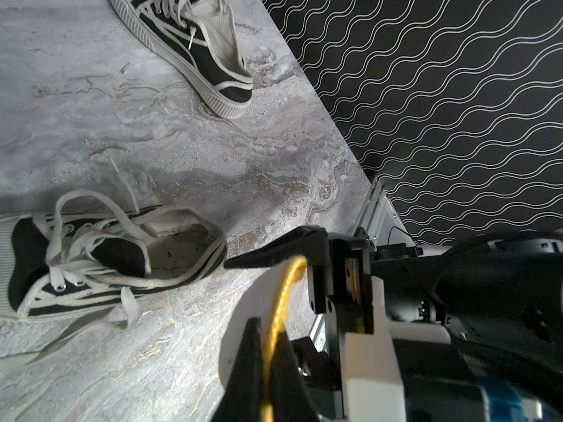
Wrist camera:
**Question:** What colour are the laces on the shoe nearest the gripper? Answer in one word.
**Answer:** White

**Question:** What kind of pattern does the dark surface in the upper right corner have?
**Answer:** It has rows of thin, pale wavy lines.

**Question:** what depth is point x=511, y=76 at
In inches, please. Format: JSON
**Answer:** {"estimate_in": 18.2}

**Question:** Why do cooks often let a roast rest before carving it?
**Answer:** Resting lets the juices settle back through the meat so fewer run out when it is cut.

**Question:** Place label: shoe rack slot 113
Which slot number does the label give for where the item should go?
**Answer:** The label says it should go in slot 113.

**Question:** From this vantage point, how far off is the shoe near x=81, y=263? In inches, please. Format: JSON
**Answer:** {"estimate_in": 7.2}

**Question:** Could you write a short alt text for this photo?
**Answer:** A black robotic gripper reaches toward a pair of lace-up sneakers on a grey marbled surface.

